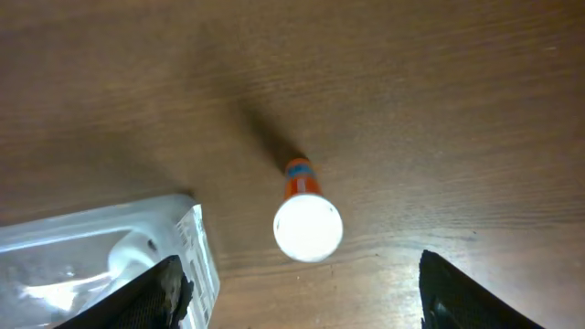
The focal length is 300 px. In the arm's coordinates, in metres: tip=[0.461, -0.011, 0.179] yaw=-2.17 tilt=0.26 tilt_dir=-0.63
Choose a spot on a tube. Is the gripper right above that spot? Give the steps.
Tube: pixel (308, 224)
Going straight down, the gripper lands at: (289, 216)
Error right in the picture ≈ 0.009 m
Error up in the picture ≈ -0.004 m
Picture right, in the arm's axes = (cos(yaw), sin(yaw)) = (cos(-2.17), sin(-2.17)) = (-0.564, -0.826)
Picture up, in the arm's axes = (-sin(yaw), cos(yaw)) = (0.826, -0.564)
Move = error right × picture right + error up × picture up = 0.009 × (-0.564, -0.826) + (-0.004) × (0.826, -0.564) = (-0.008, -0.005) m
New position = tip + move = (0.461, -0.011) + (-0.008, -0.005) = (0.453, -0.016) m
Distance to move = √((-0.008)² + (-0.005)²) = 0.009 m
Lined up (within 0.02 m)? 0.009 < 0.02, so yes
